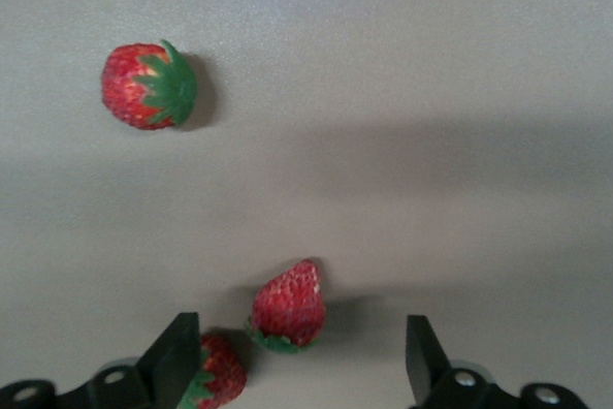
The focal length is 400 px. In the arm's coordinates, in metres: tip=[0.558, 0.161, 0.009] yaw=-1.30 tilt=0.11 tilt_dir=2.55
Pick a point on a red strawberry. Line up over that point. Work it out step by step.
Red strawberry: at (221, 379)
Where the gripper would land: (306, 327)
Gap right in the image ≈ -0.035 m
Gap up in the image ≈ -0.021 m
Image right, in the arm's axes = (cos(yaw), sin(yaw)) = (cos(-1.30), sin(-1.30)) = (0.267, -0.964)
Image up, in the arm's axes = (-sin(yaw), cos(yaw)) = (0.964, 0.267)
Move = gap right · image right + gap up · image up = -0.035 · (0.267, -0.964) + (-0.021) · (0.964, 0.267) = (-0.030, 0.028) m
Goal = tip + move = (0.558, 0.161) + (-0.030, 0.028) = (0.528, 0.189) m
Distance to move = √((-0.030)² + 0.028²) = 0.041 m
Lined up before the move (within 0.02 m)? 0.041 ≥ 0.02, so no
